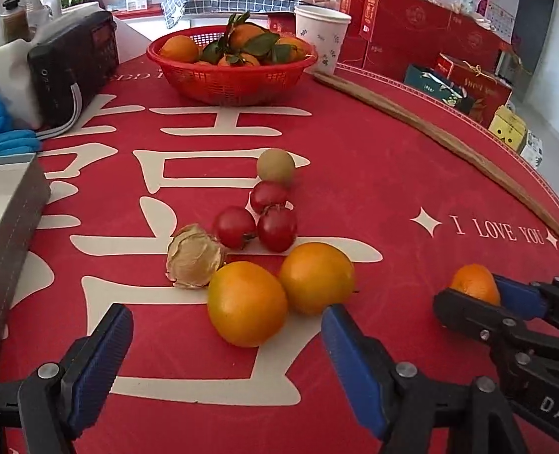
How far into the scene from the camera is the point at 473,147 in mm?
310

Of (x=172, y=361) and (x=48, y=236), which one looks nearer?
(x=172, y=361)

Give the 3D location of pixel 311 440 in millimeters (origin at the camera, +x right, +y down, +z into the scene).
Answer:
(18, 91, 109)

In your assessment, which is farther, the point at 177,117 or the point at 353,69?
the point at 353,69

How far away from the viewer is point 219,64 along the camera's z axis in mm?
237

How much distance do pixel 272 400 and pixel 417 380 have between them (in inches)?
2.81

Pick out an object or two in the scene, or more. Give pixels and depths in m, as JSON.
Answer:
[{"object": "red basket", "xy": [234, 80], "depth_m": 0.230}, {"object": "long wooden stick", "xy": [447, 140], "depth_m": 0.285}, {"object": "orange", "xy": [247, 303], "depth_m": 0.118}, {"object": "red bench", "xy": [408, 168], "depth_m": 0.248}, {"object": "paper cup", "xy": [322, 34], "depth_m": 0.310}, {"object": "round brown-green fruit", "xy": [275, 167], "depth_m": 0.189}]

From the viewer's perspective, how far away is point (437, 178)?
24.7cm

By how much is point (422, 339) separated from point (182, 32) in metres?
0.372

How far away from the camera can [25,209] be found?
136 mm

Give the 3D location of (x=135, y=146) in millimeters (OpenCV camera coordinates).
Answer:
(-112, -65, 216)

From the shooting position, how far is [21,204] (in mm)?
131

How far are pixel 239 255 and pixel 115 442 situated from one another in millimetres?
115

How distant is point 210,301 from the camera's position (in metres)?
0.125

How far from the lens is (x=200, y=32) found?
12.08 inches

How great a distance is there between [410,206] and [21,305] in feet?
0.865

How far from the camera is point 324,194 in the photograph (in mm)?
207

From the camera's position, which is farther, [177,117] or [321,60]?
[321,60]
